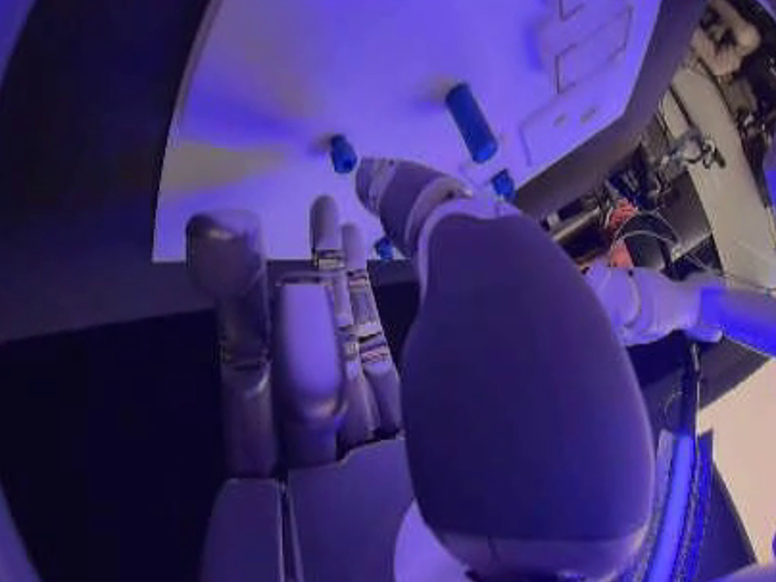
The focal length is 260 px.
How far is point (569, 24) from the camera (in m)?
0.112
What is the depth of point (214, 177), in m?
0.107
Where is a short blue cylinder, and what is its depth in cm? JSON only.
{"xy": [475, 131], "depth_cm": 13.1}
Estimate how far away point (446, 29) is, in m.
0.108
